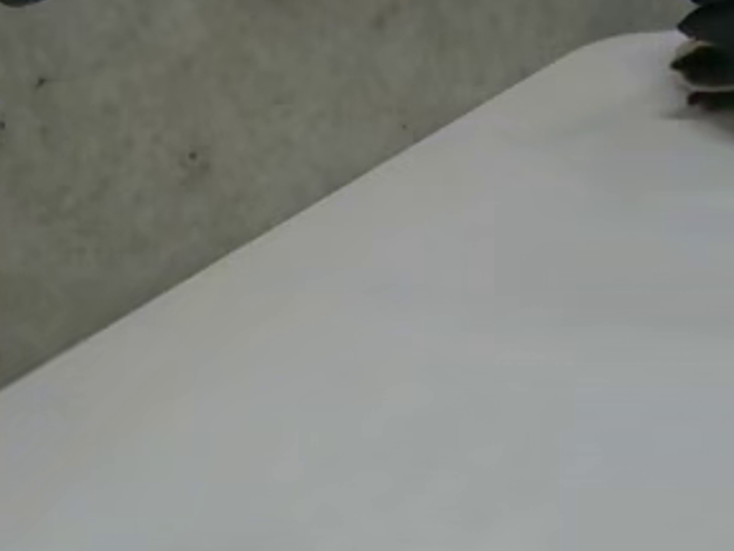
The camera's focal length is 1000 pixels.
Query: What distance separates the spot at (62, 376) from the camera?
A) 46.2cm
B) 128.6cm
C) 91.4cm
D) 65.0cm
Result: D)
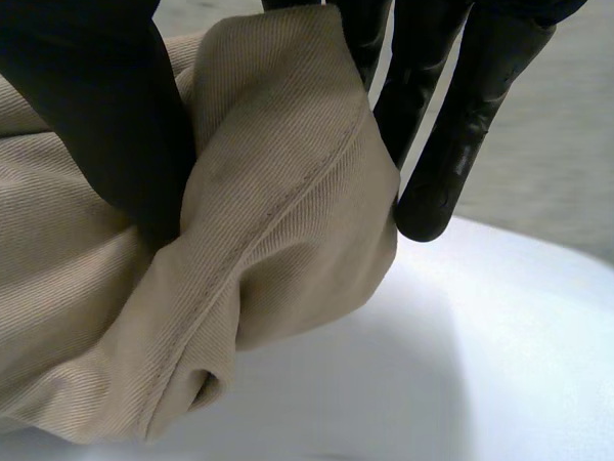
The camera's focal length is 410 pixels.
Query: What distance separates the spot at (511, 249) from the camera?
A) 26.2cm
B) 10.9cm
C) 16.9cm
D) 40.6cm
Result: D)
